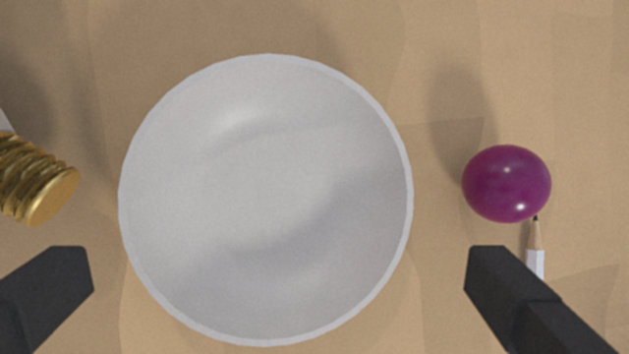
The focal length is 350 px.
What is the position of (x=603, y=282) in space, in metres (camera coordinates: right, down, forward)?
(0.181, 0.066, 0.217)

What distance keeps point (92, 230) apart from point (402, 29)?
0.581 feet

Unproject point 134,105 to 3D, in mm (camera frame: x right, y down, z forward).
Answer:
(-81, -32, 156)

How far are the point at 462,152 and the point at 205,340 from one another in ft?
0.54

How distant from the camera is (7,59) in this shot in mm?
145

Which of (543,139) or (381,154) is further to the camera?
(543,139)

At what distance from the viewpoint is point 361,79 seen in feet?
0.58

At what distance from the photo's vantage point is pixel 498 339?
84mm

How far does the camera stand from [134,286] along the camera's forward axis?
0.16 meters

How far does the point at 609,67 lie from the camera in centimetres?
20.7

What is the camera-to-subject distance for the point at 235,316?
0.15 meters

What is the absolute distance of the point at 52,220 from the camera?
5.98 inches

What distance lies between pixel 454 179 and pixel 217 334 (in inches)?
5.55

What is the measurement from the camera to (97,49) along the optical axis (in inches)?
5.96

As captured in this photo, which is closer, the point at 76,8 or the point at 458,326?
the point at 76,8

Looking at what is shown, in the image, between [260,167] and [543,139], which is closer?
[260,167]

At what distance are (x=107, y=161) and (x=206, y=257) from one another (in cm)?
6.1
